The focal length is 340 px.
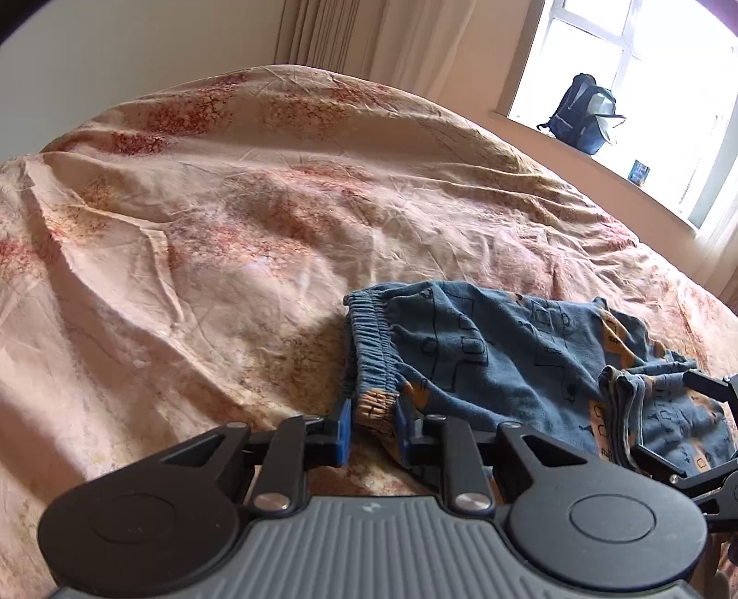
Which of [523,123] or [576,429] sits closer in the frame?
[576,429]

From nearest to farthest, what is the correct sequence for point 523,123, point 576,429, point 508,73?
point 576,429
point 508,73
point 523,123

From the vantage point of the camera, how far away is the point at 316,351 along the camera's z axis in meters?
0.197

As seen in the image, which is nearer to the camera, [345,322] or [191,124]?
[345,322]

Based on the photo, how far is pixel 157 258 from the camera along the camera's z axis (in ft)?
0.732

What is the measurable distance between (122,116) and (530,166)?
0.691 m

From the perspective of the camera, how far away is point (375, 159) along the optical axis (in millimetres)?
452

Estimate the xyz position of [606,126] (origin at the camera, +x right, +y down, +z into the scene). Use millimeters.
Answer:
(1236, -1026, 1278)

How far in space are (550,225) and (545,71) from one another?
5.309 ft

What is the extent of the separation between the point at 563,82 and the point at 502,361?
200.9cm

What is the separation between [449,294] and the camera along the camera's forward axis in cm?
21.7

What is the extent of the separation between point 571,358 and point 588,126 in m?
1.779

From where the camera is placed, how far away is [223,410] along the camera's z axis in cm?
14.9

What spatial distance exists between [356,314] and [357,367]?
31 millimetres

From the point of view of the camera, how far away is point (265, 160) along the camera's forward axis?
1.288 ft

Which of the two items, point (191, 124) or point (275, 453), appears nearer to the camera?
point (275, 453)

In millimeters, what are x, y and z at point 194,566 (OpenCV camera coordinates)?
(-27, 38, 37)

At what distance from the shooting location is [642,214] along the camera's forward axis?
50.70 inches

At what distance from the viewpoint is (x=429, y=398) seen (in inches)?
6.72

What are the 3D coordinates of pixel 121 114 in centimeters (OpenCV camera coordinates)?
(-40.3, -33.0, 36.1)

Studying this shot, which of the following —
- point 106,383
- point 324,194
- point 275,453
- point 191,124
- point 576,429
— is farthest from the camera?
point 191,124

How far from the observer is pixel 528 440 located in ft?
0.278

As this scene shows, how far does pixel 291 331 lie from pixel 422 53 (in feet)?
5.617
